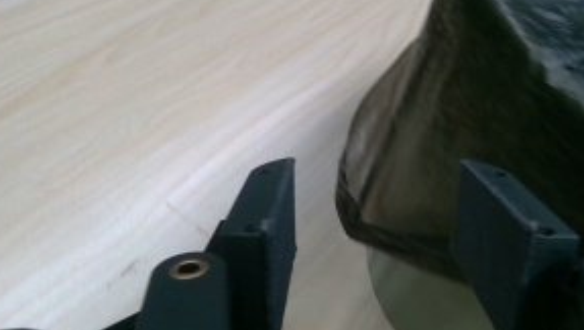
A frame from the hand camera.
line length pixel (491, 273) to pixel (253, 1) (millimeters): 398
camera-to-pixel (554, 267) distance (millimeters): 69
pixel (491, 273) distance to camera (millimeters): 82
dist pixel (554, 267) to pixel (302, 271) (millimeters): 213
